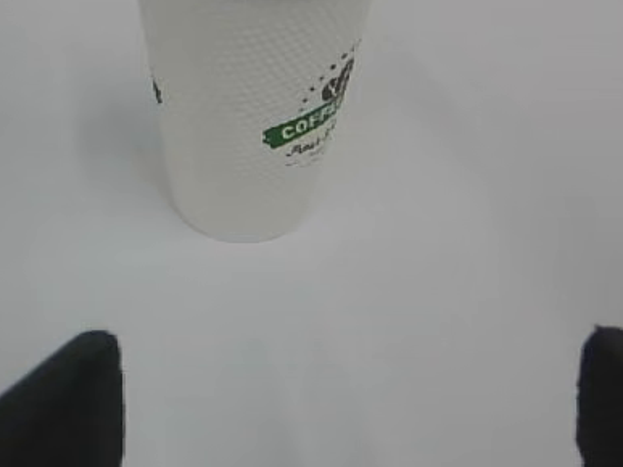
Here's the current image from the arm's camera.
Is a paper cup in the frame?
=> yes
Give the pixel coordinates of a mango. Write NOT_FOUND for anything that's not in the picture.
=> NOT_FOUND
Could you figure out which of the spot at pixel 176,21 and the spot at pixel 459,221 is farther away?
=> the spot at pixel 459,221
